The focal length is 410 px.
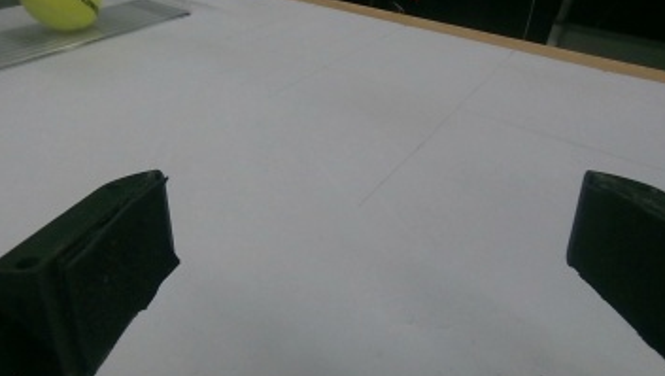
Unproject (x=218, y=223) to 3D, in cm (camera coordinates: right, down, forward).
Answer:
(-5.5, 1.7, 20.0)

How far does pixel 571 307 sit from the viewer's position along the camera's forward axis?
0.17 meters

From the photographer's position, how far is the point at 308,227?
201mm

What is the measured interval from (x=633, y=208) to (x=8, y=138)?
0.31 metres

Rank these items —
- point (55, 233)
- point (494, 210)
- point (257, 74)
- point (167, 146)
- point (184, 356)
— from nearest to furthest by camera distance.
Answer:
1. point (55, 233)
2. point (184, 356)
3. point (494, 210)
4. point (167, 146)
5. point (257, 74)

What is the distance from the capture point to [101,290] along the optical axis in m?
0.07

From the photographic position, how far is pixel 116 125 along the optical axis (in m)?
0.27

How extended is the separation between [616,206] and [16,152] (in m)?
0.29

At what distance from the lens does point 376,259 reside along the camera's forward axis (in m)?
0.19

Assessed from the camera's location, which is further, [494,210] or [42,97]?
[42,97]

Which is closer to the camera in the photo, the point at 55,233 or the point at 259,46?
the point at 55,233

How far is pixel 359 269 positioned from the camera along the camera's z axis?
182mm

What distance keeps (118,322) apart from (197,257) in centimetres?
11.7

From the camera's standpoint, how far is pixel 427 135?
0.27m

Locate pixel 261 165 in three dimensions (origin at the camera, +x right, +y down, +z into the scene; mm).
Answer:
(-41, -13, 239)

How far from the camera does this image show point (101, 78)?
32.2 centimetres

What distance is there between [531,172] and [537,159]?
0.054 ft

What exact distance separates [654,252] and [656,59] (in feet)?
5.26

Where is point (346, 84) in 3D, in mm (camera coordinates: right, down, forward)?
(11, -84, 329)

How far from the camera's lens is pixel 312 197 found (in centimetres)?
21.8

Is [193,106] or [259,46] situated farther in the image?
[259,46]

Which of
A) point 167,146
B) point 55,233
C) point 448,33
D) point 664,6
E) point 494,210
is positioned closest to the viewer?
point 55,233

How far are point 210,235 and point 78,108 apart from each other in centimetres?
16.8
